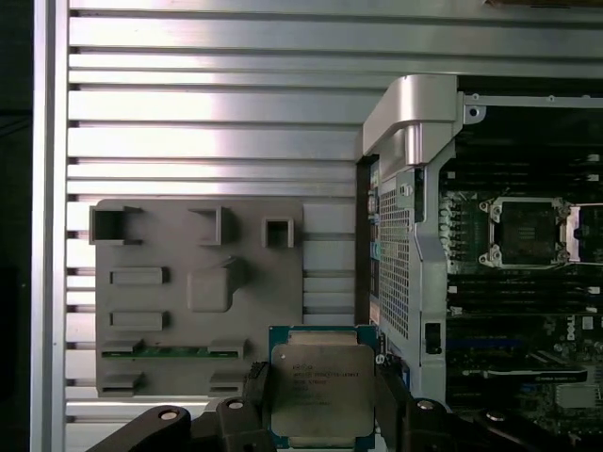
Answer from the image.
Of the two, the point at (x=65, y=239) and the grey holder block @ (x=192, y=282), which is closest to the camera? Answer: The grey holder block @ (x=192, y=282).
distance camera the open motherboard socket @ (x=528, y=234) Answer: About 38.8 centimetres.
Compute the depth of the cpu @ (x=320, y=394) in camera coordinates. Answer: About 15.3 centimetres.
